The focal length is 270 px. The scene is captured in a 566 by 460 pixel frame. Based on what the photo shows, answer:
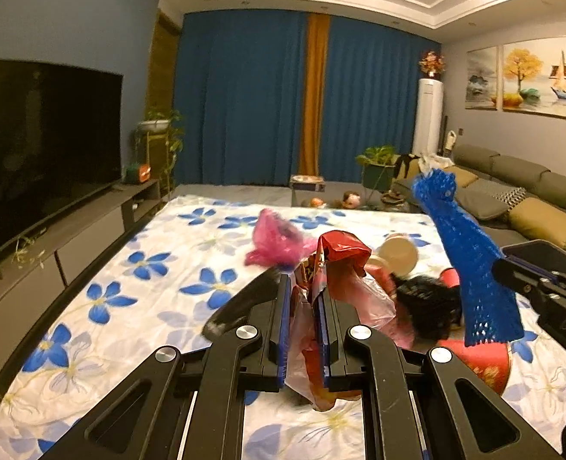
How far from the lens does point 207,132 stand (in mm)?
3251

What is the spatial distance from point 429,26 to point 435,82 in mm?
821

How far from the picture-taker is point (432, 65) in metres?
2.596

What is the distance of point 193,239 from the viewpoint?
1.761 ft

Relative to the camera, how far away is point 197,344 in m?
0.267

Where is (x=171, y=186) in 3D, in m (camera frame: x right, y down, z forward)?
(-1.264, -0.475, 2.750)

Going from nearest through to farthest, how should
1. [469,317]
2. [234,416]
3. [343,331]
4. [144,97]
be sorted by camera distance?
1. [234,416]
2. [343,331]
3. [469,317]
4. [144,97]

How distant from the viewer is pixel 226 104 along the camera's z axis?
311.1 centimetres

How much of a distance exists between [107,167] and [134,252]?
1.599m

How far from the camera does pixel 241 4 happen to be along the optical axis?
2399 mm

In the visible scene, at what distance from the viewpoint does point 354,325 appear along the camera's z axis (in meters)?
0.078

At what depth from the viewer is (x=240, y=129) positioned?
127.89 inches

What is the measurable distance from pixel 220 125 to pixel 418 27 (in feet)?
10.013

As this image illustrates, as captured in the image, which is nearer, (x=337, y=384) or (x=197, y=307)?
(x=337, y=384)

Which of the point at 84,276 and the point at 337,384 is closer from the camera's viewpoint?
the point at 337,384

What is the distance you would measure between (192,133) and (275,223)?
3319 mm

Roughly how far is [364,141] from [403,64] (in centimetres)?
131.5

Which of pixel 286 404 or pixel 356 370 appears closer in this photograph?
pixel 356 370

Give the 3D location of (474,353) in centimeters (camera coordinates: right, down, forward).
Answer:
(17.6, 12.0, 17.8)

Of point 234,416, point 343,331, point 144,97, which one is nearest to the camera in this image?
point 234,416

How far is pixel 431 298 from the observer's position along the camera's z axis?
262 mm

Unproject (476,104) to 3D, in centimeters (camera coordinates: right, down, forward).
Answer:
(228.1, -148.7, 223.8)

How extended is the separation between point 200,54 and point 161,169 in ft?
6.070
